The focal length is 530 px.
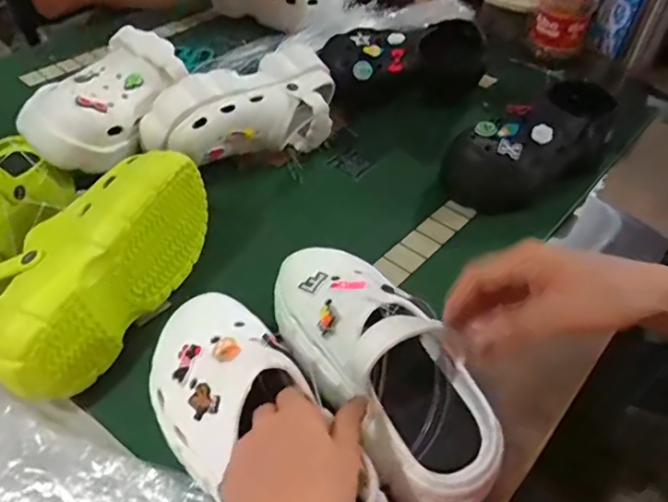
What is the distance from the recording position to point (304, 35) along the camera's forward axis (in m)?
1.030

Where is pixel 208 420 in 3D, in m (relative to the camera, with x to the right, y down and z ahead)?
(-0.085, 0.115, 0.358)

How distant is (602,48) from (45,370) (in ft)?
3.791

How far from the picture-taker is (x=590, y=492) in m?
0.823

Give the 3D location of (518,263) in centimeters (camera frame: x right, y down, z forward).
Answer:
(11.0, 0.7, 31.3)

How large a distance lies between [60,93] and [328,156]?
0.336 metres

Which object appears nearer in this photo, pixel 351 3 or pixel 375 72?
pixel 375 72

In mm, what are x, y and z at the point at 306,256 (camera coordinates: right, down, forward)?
(-25, 6, 484)

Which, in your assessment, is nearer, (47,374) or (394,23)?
(47,374)

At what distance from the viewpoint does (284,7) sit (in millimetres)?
1014

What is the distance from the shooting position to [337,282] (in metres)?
0.446

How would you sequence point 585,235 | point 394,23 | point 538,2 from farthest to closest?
point 394,23
point 538,2
point 585,235

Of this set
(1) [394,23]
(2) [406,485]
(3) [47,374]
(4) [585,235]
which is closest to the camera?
(2) [406,485]

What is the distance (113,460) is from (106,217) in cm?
20.2

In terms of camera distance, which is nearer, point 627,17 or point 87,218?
point 87,218

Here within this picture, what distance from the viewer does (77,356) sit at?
1.448 ft

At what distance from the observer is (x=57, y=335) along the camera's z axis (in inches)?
16.54

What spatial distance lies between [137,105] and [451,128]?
1.690 feet

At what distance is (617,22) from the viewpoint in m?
1.056

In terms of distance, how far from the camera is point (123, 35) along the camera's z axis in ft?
2.156

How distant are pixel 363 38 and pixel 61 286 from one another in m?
0.566

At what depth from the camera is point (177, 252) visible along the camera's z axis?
537mm

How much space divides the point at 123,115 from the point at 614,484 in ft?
2.827
